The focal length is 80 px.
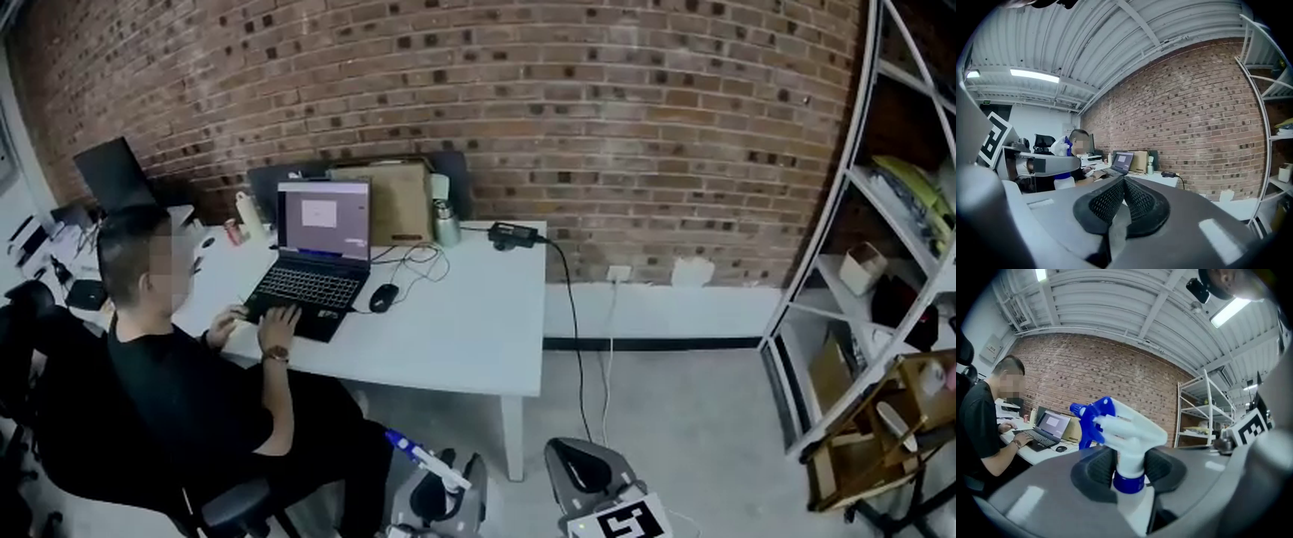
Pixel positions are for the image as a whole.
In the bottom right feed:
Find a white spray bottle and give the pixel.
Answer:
(1128, 438)

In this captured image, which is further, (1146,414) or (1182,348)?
(1182,348)

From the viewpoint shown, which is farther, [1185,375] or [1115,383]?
[1185,375]

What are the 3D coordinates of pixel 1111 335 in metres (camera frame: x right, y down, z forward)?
(-0.250, -1.246, 1.183)

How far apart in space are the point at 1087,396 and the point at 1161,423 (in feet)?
3.90

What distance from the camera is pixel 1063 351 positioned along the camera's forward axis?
1.01 meters

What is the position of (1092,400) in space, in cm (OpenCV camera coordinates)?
(-42.8, -3.6, 101.5)

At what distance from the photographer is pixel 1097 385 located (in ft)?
3.48

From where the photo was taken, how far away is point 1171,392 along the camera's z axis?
1.36 meters

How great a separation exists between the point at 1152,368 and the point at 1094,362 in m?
1.00

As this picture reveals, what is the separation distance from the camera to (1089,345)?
1.14m

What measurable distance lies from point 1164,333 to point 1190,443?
2337 millimetres

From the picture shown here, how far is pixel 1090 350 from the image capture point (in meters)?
1.12

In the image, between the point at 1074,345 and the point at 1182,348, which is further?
the point at 1182,348

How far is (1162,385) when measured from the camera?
133.7 cm

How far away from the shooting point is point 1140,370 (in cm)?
127.7

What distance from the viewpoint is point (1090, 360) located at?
109.8 cm

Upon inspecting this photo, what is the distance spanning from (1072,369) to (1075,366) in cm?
6.2
